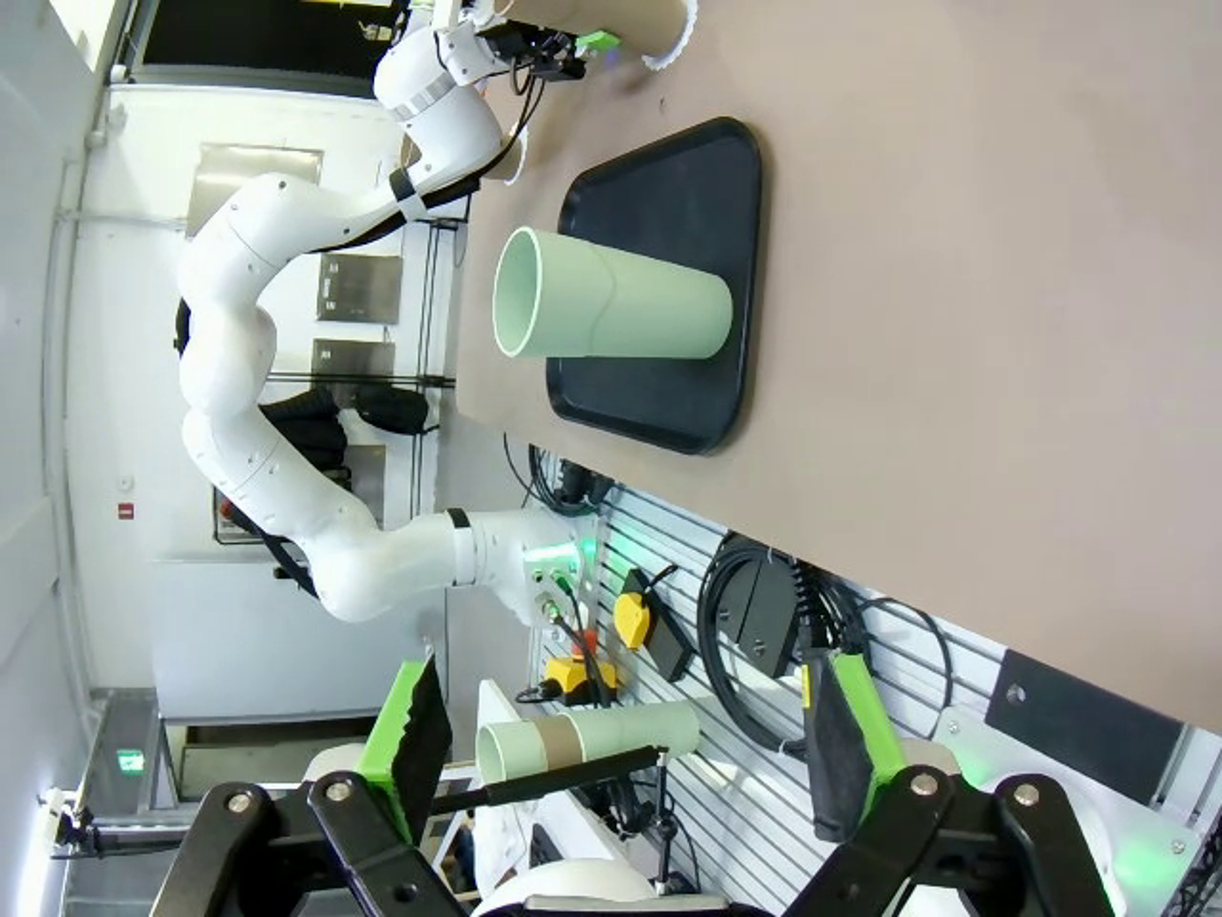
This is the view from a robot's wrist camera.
From this view, does the mint cup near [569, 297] appear narrower than 10 centimeters?
A: No
B: Yes

B

Along the camera's axes, how far is it from the tray near [680, 199] to the mint cup near [569, 297] in each of left/right, up/down and forward/back?
A: right 8.4 centimeters, down 12.2 centimeters, back 12.9 centimeters
B: right 8.4 centimeters, up 12.2 centimeters, back 12.9 centimeters
C: left 8.4 centimeters, up 12.2 centimeters, back 12.9 centimeters
D: left 8.4 centimeters, down 12.2 centimeters, back 12.9 centimeters

D

